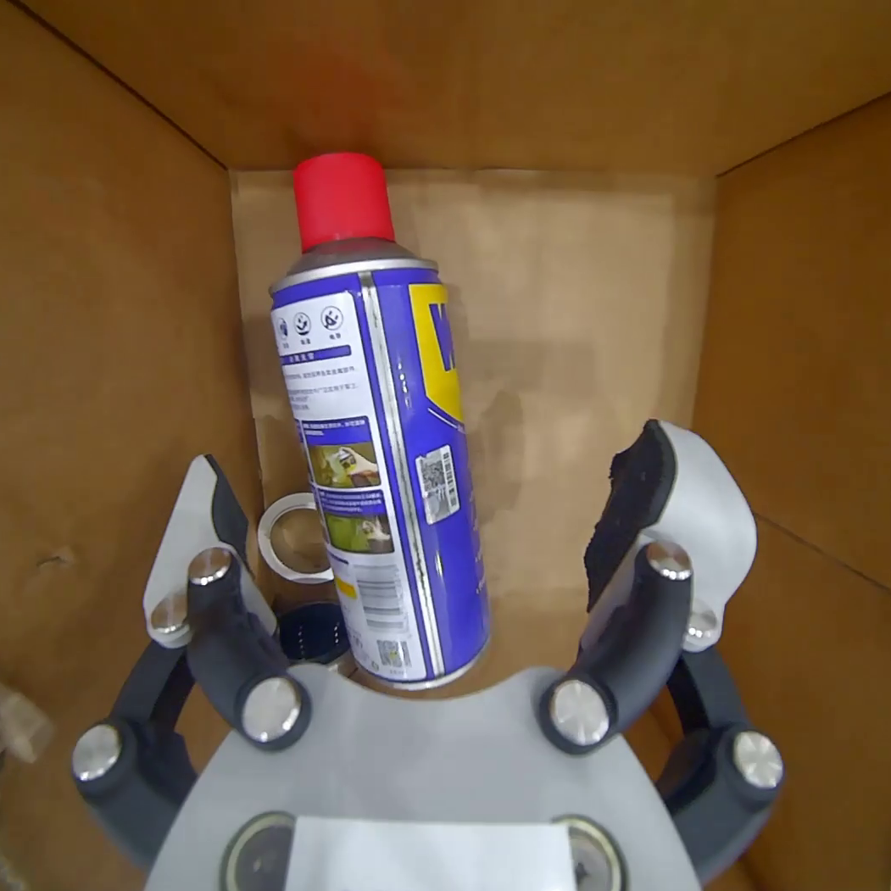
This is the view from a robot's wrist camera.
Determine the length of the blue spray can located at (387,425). 19.4cm
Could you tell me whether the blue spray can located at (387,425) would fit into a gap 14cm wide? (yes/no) yes
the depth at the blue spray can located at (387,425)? 13.4cm
